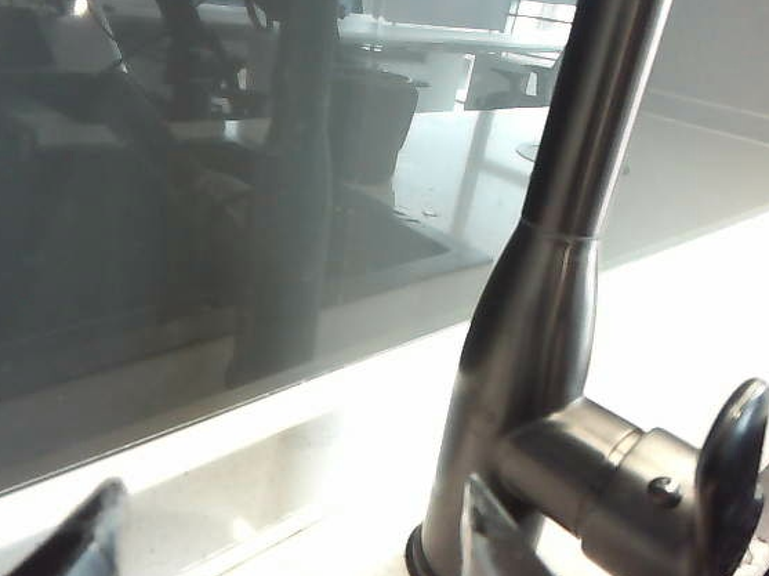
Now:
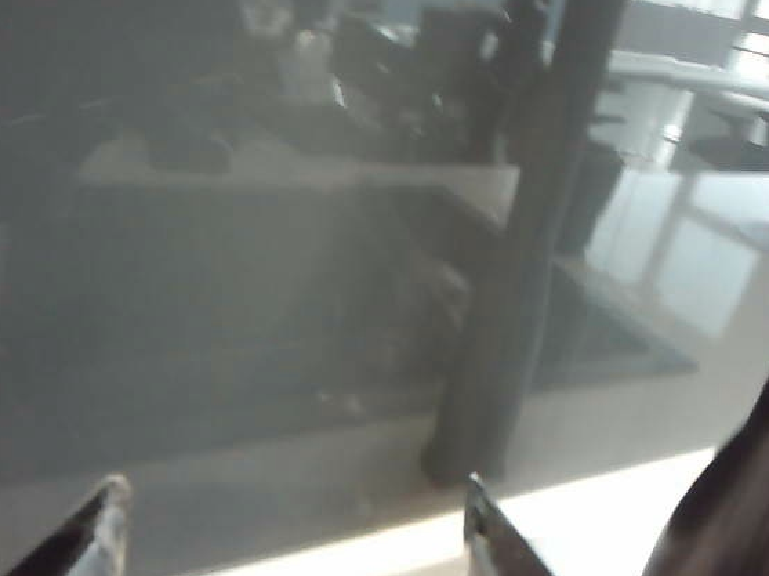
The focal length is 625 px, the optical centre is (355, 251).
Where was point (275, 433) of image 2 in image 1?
[2, 335]
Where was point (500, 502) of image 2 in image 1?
[309, 393]
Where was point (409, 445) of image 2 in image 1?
[191, 339]
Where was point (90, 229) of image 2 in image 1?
out of view
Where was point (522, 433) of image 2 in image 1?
[321, 315]
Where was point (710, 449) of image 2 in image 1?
hidden
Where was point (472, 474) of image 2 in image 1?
[274, 367]
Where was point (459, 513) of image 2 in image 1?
[264, 411]
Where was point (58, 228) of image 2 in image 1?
out of view
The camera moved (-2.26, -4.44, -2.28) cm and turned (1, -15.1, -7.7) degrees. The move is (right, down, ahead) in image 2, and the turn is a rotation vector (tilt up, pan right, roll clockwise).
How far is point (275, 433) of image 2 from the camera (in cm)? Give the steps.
Match in image 1: (2, 335)
Lens distortion: small
Without the rotation = (2, 335) rotated by (-1, 15.1, 7.7) degrees = (187, 304)
Shift in y = 304 - 433 = -129 px
Pixels from centre = 304 - 251 = 53 px
Depth = (focal length · move down - pixels from centre · move ahead) / shift = (625 · (-4.44) - 53 · (-2.28)) / (-129) = (-2775 - (-120.84)) / (-129) = -2654.16 / (-129) = 20.6 cm
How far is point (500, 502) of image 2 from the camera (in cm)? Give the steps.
Match in image 1: (309, 393)
Lens distortion: small
Without the rotation = (309, 393) rotated by (-1, 15.1, 7.7) degrees = (455, 410)
Shift in y = 410 - 502 = -92 px
Pixels from centre = 410 - 251 = 159 px
Depth = (focal length · move down - pixels from centre · move ahead) / shift = (625 · (-4.44) - 159 · (-2.28)) / (-92) = (-2775 - (-362.52)) / (-92) = -2412.48 / (-92) = 26.2 cm
